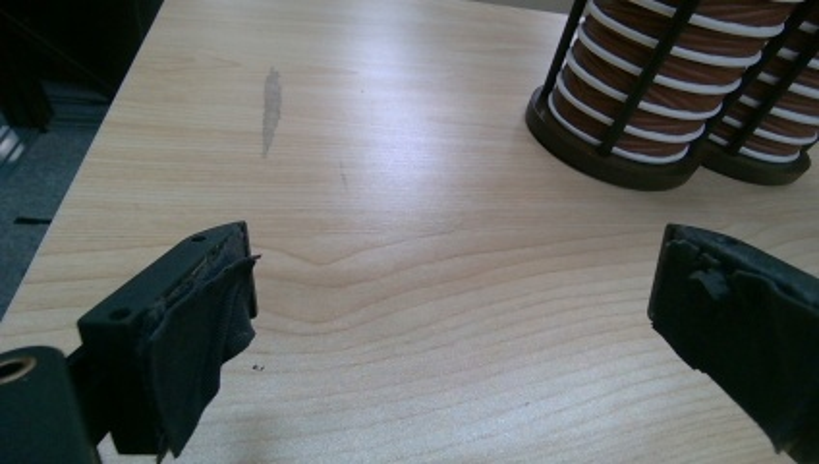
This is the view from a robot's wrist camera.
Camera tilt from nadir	46 degrees
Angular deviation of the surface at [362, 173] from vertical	90 degrees
